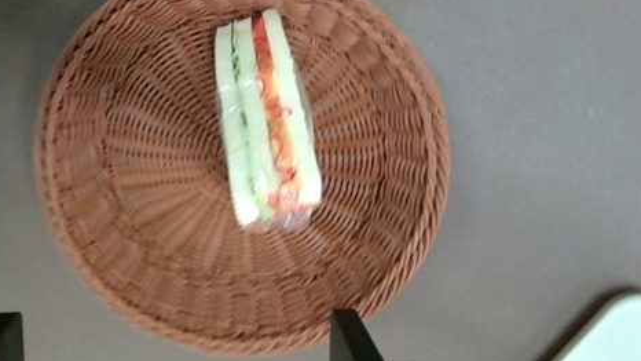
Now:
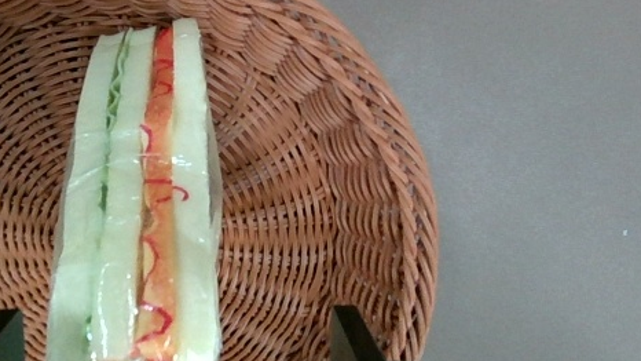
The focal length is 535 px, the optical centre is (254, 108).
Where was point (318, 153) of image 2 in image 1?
[365, 84]
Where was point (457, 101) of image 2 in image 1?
[456, 36]
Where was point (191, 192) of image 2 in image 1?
[293, 109]
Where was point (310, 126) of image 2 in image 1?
[357, 66]
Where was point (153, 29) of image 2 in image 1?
[249, 19]
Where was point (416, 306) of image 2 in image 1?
[437, 169]
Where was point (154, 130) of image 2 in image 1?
[266, 78]
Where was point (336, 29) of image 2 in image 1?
[364, 3]
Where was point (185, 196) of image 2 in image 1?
[290, 112]
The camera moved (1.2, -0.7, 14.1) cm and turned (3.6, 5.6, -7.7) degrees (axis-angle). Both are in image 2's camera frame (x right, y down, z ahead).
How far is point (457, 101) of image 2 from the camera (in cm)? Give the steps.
Same point in image 1: (456, 36)
Lens distortion: small
Corrected for the turn = (456, 36) rotated by (-3.6, -5.6, 7.7) degrees = (403, 95)
Disparity in x = 403 - 457 = -54 px
Pixels from centre = 403 - 254 = 149 px
Depth = (focal length × move right - pixels from centre × move ahead) / disparity = (535 × 1.2 - 149 × 14.1) / (-54) = (642 - 2100.9) / (-54) = -1458.9 / (-54) = 27.0 cm
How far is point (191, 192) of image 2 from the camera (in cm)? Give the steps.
Same point in image 1: (293, 109)
Lens distortion: small
Corrected for the turn = (293, 109) rotated by (-3.6, -5.6, 7.7) degrees = (238, 144)
Disparity in y = 144 - 192 = -48 px
Pixels from centre = 144 - 108 = 36 px
Depth = (focal length × move down - pixels from centre × move ahead) / disparity = (535 × (-0.7) - 36 × 14.1) / (-48) = (-374.5 - 507.6) / (-48) = -882.1 / (-48) = 18.4 cm
